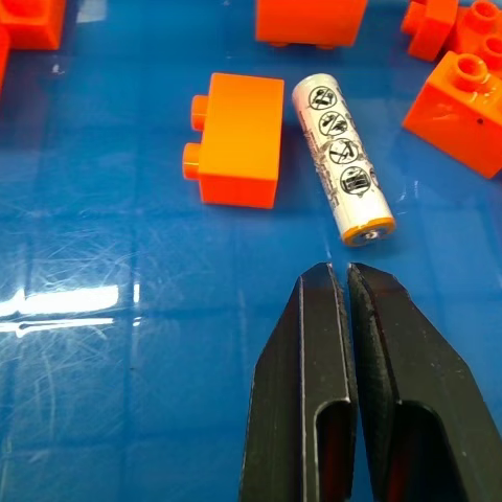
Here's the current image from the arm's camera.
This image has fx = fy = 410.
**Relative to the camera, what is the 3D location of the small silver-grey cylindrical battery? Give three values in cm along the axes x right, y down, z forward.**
(1.9, -2.6, 11.8)

